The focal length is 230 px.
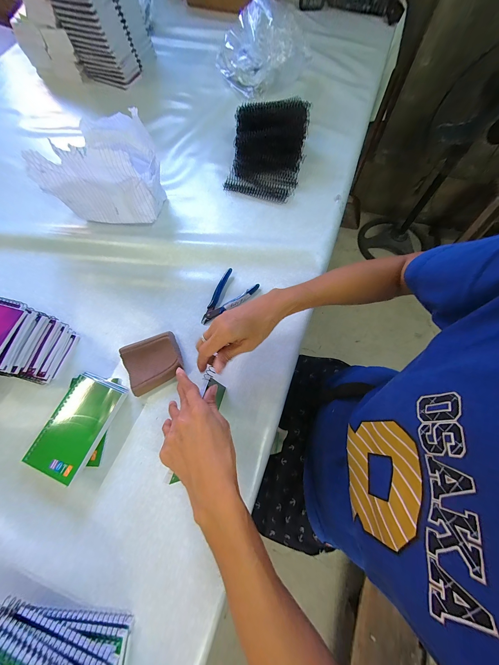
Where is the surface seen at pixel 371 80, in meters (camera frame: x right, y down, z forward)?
(0.372, -0.766, 0.706)

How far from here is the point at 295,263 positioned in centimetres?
45.7

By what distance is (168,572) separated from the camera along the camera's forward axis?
0.30m

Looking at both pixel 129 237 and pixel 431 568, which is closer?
pixel 431 568

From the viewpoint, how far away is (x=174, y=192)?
550 mm

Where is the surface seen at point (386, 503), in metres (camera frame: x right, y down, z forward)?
(0.142, 0.178, 0.241)

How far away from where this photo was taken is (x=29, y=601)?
0.29 meters

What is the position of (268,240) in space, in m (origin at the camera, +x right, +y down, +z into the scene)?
(0.039, -0.190, 0.479)

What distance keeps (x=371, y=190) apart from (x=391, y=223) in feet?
0.87

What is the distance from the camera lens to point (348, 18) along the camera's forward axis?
33.46 inches

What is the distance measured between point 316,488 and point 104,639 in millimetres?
329

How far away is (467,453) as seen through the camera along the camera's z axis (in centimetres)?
18.0

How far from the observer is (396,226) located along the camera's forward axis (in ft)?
5.08

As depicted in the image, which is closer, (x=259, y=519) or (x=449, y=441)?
(x=449, y=441)

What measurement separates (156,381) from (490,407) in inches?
15.22

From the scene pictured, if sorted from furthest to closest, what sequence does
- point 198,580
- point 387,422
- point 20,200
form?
point 20,200 → point 198,580 → point 387,422

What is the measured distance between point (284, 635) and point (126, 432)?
29.3cm

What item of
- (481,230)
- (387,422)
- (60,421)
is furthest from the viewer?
(481,230)

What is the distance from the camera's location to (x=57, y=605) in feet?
0.95

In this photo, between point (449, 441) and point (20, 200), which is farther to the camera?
point (20, 200)

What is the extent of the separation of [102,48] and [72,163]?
572 mm

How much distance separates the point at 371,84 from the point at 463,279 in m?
0.85

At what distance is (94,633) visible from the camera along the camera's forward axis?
0.877ft
